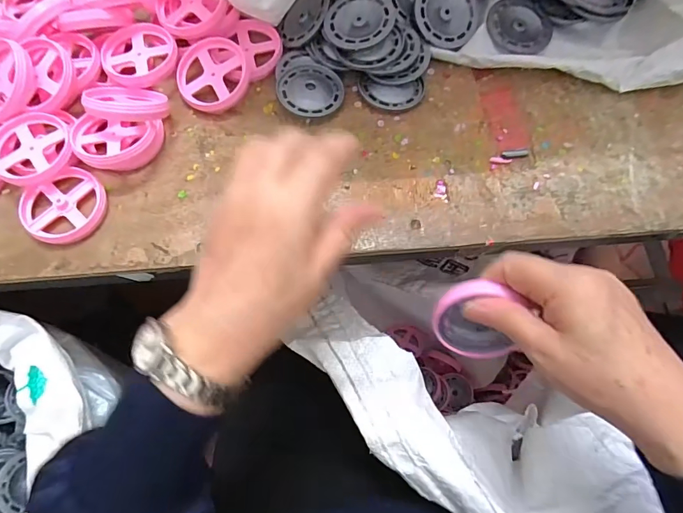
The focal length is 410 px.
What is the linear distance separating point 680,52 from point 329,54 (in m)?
0.28

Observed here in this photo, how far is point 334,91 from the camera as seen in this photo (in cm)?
36.9

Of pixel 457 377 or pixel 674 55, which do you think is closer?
pixel 674 55

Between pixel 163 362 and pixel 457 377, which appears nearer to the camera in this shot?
pixel 163 362

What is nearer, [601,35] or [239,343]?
[239,343]

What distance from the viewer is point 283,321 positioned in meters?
0.21

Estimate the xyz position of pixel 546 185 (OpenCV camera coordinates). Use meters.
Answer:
(0.162, -0.055, 0.347)

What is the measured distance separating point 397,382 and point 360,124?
0.733 ft

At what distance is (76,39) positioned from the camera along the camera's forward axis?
36.2cm

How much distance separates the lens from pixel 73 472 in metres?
0.21

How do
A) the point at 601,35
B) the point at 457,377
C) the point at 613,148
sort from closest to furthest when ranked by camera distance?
the point at 613,148
the point at 601,35
the point at 457,377

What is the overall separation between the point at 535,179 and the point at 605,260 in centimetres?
98.9

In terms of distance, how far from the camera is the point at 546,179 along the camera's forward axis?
349 millimetres

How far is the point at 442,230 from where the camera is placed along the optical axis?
0.33 meters

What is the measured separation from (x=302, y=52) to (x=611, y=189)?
0.28 metres

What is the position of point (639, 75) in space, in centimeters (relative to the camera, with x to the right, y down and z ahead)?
(24.4, -14.8, 37.1)

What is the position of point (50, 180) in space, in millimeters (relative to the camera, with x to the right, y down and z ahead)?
(-236, -61, 323)

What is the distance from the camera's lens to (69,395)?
31.2 cm

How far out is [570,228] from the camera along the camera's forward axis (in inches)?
12.98

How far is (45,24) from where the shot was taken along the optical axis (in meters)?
0.37

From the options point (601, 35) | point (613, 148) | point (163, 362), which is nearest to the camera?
point (163, 362)

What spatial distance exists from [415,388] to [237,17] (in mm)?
364

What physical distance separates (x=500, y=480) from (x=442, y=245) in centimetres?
21.9
